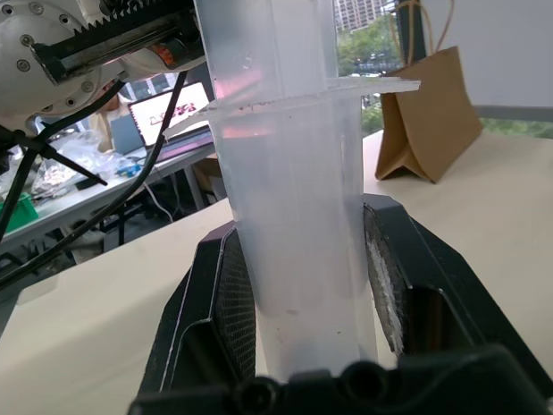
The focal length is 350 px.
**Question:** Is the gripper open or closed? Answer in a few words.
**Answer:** Partly open, around a translucent object

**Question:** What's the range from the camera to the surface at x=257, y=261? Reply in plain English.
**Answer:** Approximately 87 millimeters.

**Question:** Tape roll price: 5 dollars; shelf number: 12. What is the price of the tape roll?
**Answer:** The tape roll costs 5 dollars.

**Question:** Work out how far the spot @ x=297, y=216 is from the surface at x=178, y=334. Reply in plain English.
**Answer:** 36 millimeters or so.

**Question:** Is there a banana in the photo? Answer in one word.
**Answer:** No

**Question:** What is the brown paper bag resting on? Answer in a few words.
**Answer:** A pale table

